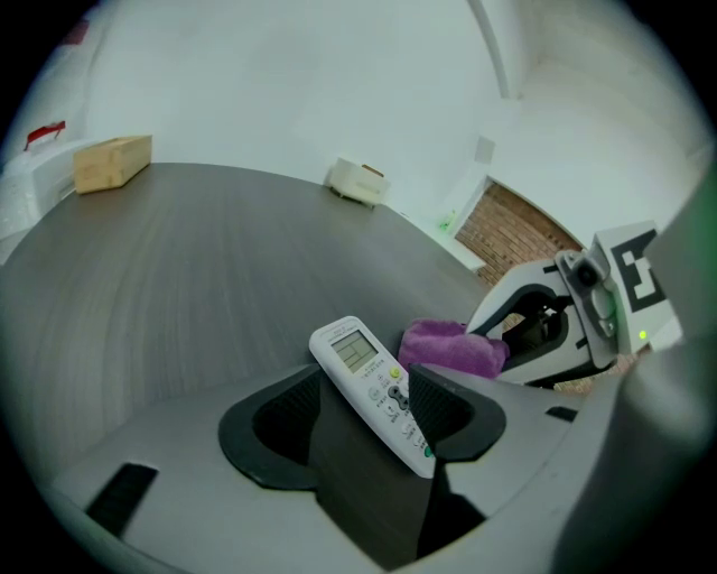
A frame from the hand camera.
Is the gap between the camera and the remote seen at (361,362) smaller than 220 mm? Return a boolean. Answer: true
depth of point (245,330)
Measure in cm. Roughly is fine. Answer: Roughly 11 cm.
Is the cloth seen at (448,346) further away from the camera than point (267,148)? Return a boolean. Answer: false
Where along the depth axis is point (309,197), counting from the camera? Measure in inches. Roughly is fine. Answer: Looks like 17 in.
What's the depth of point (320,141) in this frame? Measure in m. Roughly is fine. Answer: Around 0.50 m.
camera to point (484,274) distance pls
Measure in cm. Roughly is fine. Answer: About 142 cm from the camera.
